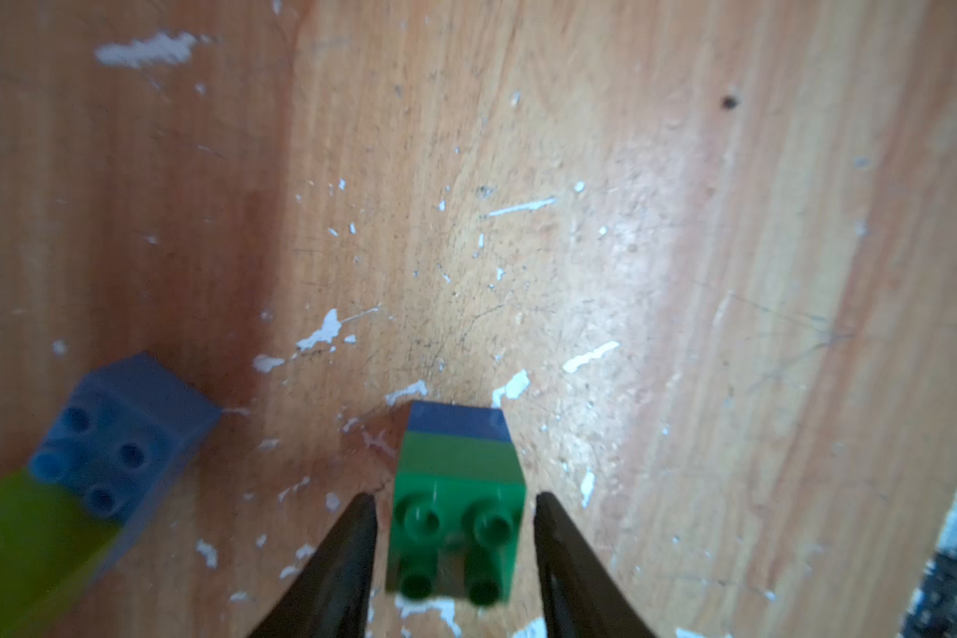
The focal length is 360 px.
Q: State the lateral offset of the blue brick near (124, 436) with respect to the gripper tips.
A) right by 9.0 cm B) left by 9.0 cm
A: B
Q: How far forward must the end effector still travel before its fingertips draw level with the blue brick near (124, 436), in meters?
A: 0.010 m.
